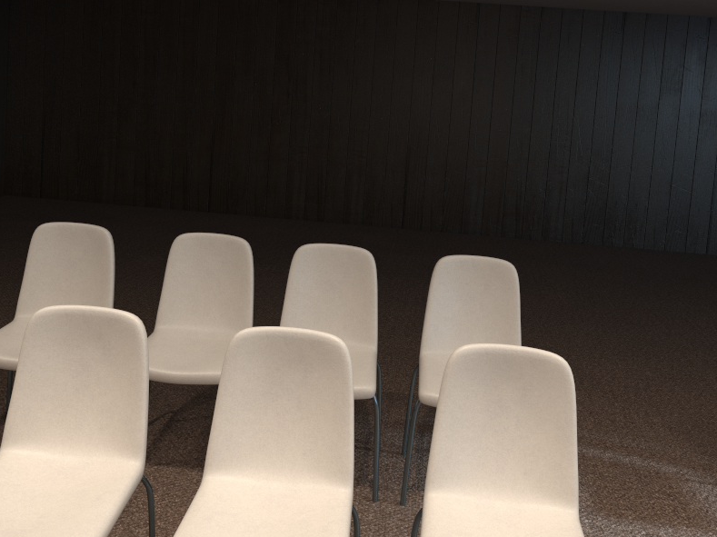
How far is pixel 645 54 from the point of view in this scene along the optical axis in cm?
800

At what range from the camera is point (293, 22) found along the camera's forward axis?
823 cm

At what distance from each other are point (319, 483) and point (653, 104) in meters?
6.94

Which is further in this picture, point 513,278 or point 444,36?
point 444,36

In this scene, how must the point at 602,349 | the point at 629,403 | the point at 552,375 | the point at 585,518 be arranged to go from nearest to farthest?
1. the point at 552,375
2. the point at 585,518
3. the point at 629,403
4. the point at 602,349

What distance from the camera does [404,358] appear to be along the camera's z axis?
15.9ft

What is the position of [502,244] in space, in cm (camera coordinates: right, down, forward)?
(148, -25, 820)

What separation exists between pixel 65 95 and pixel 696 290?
6697 mm

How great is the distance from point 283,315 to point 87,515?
1.47 meters

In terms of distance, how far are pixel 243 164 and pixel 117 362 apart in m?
6.34

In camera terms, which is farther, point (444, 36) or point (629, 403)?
point (444, 36)

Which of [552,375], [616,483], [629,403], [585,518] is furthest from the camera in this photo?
[629,403]

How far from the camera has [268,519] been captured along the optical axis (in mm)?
2269

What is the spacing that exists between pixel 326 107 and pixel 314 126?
24 centimetres

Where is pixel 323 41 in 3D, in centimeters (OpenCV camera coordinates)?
(-38, -241, 825)

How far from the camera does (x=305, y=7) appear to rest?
818 cm

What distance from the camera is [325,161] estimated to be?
856 centimetres

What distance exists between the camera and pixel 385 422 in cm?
398

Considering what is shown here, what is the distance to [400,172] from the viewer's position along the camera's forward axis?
8512 mm

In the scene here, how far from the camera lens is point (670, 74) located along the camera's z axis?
8.03m

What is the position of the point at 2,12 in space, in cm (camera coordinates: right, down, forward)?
(-386, -276, 833)

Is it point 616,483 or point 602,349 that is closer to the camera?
point 616,483

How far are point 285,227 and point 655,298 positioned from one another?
3.67 m
